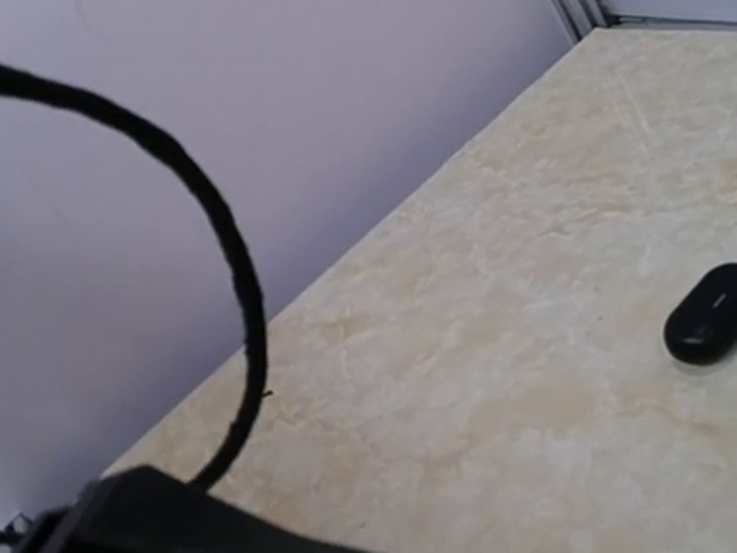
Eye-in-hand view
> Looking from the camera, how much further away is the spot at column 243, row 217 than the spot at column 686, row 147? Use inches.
6.5 inches.
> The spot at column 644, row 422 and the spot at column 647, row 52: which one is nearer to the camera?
The spot at column 644, row 422.
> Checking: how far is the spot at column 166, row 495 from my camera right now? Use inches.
6.2 inches.
